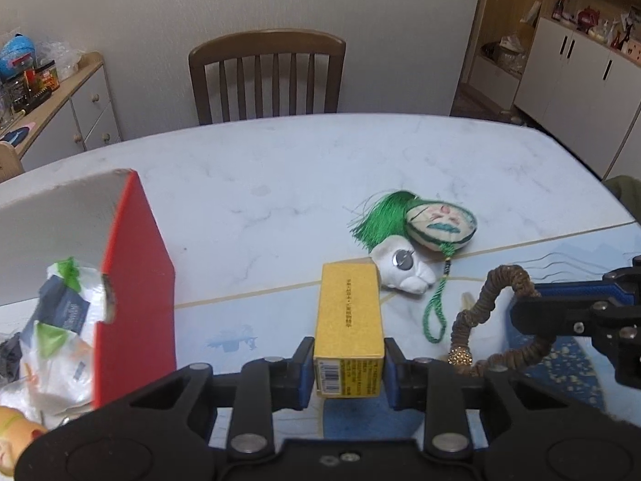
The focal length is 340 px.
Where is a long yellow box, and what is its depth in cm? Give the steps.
Pixel: (349, 319)
Edge pixels: (315, 329), (382, 328)
Size in the image = √((382 - 315)² + (329 - 328)²) = 67 px
Actual size ≈ 2.6 cm
Depth = focal length × actual size / size in the image = 340 × 2.6 / 67 = 13.2 cm
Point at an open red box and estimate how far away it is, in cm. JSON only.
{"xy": [138, 282], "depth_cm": 16.1}
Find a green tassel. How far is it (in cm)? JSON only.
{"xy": [381, 218], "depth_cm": 28.9}
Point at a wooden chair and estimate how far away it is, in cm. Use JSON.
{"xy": [267, 42], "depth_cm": 73.4}
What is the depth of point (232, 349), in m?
0.213
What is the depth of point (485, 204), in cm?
35.1
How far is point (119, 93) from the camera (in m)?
0.738
